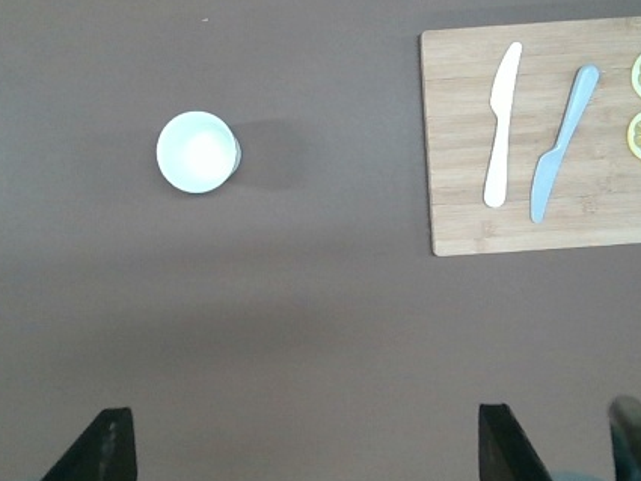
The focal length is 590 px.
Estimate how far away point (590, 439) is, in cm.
65.2
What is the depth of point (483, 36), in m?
0.618
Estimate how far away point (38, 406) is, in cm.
65.3
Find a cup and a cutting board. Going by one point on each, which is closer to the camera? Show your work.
Cup: pixel (198, 150), depth: about 56.5 cm
Cutting board: pixel (610, 198), depth: about 62.8 cm
Comparison: 56.5 < 62.8
Answer: cup
